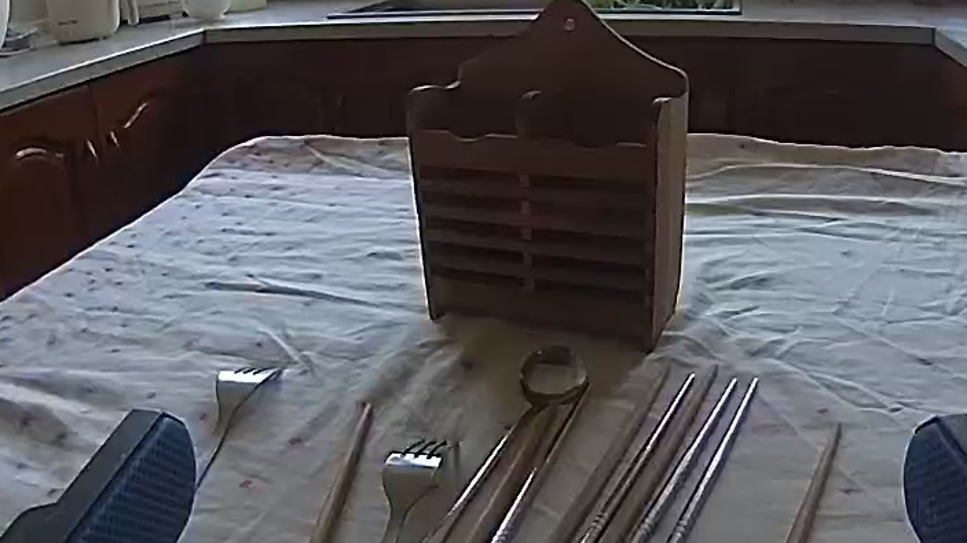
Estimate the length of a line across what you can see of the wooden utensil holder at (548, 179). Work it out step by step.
Physical size ~ 19.3 cm
Edge pixels: (538, 327), (551, 2)
Apparent size = sqrt((551 - 538)**2 + (327 - 2)**2) = 325 px
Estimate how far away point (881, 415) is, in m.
0.381
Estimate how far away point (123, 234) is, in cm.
65.7
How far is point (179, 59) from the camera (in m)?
1.595
